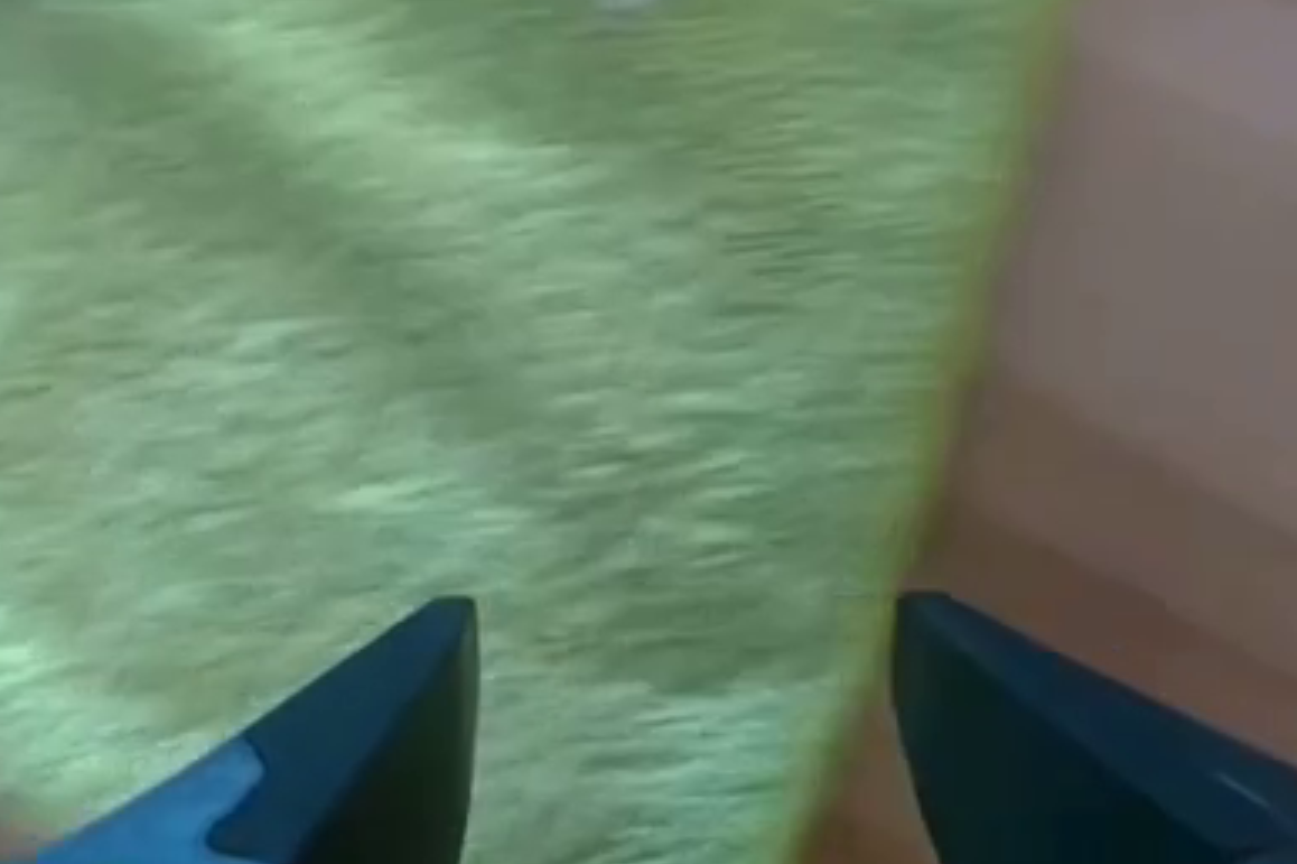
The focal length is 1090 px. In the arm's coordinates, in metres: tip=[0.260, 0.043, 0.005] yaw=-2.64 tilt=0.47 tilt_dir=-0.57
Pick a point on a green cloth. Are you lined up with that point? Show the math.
Green cloth: pixel (166, 280)
Spot straight below the gripper: (712, 621)
Offset right in the image ≈ -0.074 m
Offset up in the image ≈ 0.043 m
Image right, in the arm's axes = (cos(yaw), sin(yaw)) = (cos(-2.64), sin(-2.64)) = (-0.877, -0.481)
Image up, in the arm's axes = (-sin(yaw), cos(yaw)) = (0.481, -0.877)
Move = offset right × image right + offset up × image up = -0.074 × (-0.877, -0.481) + 0.043 × (0.481, -0.877) = (0.086, -0.002) m
Target = tip + move = (0.260, 0.043) + (0.086, -0.002) = (0.346, 0.041) m
Length of the move = √(0.086² + (-0.002)²) = 0.086 m
Lined up (within 0.02 m)? 0.086 ≥ 0.02, so no
